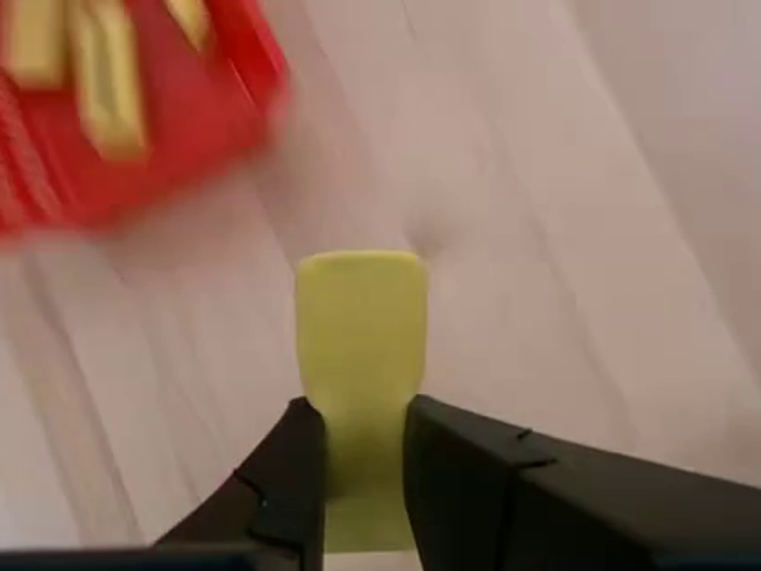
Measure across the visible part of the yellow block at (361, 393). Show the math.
True span ≈ 4.8 cm
Opposite edges: (361, 252), (361, 550)
Span in the image = 550 - 252 = 298 px
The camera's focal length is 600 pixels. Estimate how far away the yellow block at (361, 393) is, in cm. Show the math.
Depth = focal length × true span / span in the image = 600 × 4.8 / 298 = 9.7 cm
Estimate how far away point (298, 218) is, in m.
0.227
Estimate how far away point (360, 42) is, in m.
0.230
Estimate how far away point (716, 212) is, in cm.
21.3
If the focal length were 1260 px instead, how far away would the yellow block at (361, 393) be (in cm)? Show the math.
Depth = focal length × true span / span in the image = 1260 × 4.8 / 298 = 20.3 cm
